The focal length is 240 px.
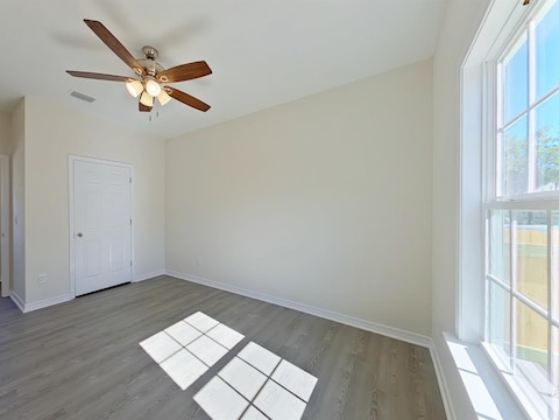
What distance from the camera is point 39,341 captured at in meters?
1.98

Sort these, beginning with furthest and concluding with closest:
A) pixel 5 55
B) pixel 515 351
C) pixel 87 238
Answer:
pixel 87 238 > pixel 5 55 > pixel 515 351

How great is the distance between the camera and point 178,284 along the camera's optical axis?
3.81m

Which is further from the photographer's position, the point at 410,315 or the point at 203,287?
the point at 203,287

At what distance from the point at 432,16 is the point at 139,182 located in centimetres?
416

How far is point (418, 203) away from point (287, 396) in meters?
1.96

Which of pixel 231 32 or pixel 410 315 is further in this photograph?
pixel 410 315

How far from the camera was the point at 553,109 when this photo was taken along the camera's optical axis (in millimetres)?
992

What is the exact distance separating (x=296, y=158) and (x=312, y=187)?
16.6 inches

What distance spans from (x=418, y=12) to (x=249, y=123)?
2060mm

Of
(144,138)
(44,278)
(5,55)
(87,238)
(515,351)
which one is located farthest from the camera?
(144,138)

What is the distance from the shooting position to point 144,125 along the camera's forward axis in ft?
12.0

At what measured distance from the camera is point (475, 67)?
5.10ft

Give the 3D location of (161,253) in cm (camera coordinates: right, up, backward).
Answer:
(-228, -83, -430)

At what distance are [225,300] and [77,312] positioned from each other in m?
1.80

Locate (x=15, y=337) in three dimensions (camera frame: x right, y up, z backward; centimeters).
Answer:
(-257, -124, -199)

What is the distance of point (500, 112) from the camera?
1458mm

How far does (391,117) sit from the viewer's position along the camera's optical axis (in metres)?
2.56

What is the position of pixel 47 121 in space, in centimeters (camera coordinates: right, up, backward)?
(-300, 113, -270)

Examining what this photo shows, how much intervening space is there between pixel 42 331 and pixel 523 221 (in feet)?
12.3

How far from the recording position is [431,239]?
95.2 inches

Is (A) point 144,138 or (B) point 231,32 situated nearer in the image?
(B) point 231,32

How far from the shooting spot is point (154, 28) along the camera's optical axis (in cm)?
175
